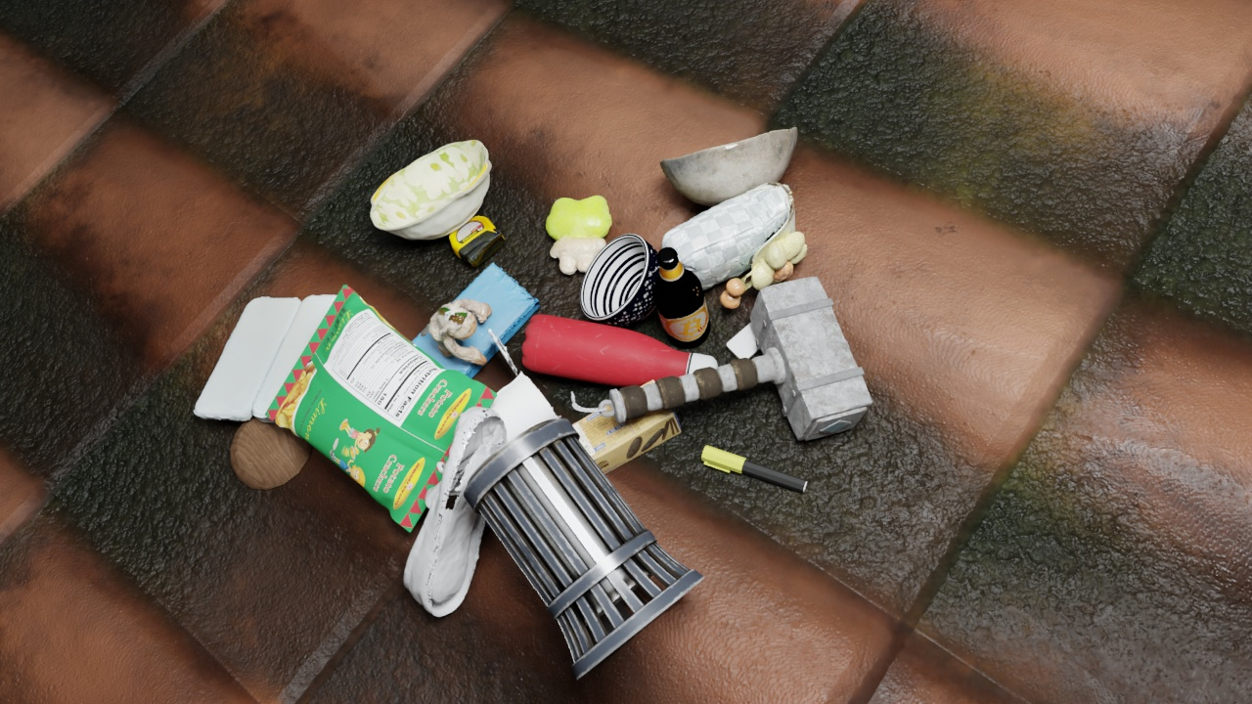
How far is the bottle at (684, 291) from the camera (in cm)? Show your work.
Opposite edges: (668, 246), (690, 348)
Physical size ≈ 12.3 cm
Size in pixels = √((690 − 668)² + (348 − 246)²) = 104 px
Focal length ≈ 900 px
Distance from the camera = focal length × physical size ÷ size in pixels = 900 × 12.3 ÷ 104 = 106.4 cm
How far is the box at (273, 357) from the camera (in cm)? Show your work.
Opposite edges: (193, 413), (335, 295)
Physical size ≈ 25.1 cm
Size in pixels = √((335 − 193)² + (413 − 295)²) = 185 px
Distance from the camera = focal length × physical size ÷ size in pixels = 900 × 25.1 ÷ 185 = 122.1 cm
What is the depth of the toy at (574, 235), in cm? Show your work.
Opposite edges: (568, 197), (568, 275)
Physical size ≈ 10.6 cm
Size in pixels = 275 − 197 = 78 px
Distance from the camera = focal length × physical size ÷ size in pixels = 900 × 10.6 ÷ 78 = 122.3 cm
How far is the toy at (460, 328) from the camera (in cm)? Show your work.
Opposite edges: (471, 299), (471, 363)
Physical size ≈ 7.9 cm
Size in pixels = 363 − 299 = 64 px
Distance from the camera = focal length × physical size ÷ size in pixels = 900 × 7.9 ÷ 64 = 111.1 cm
